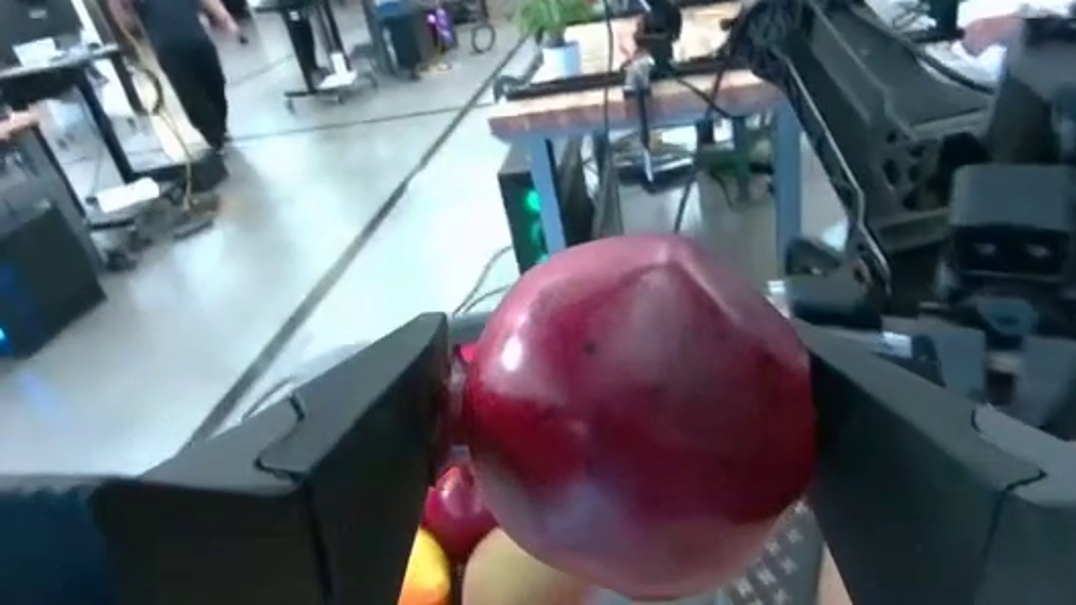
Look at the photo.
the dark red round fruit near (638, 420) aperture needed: 4.2 cm
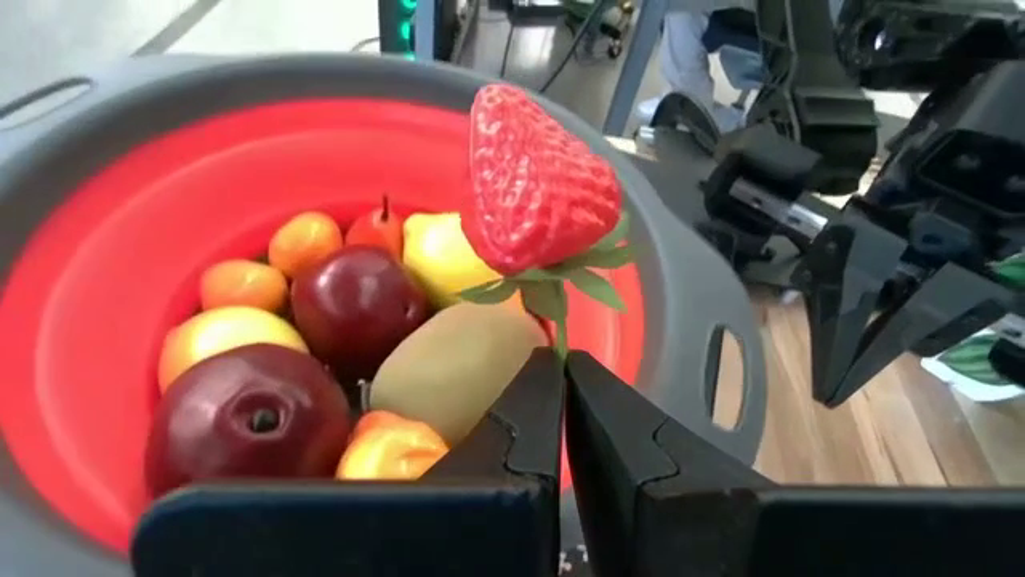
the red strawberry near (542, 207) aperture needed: 3.1 cm
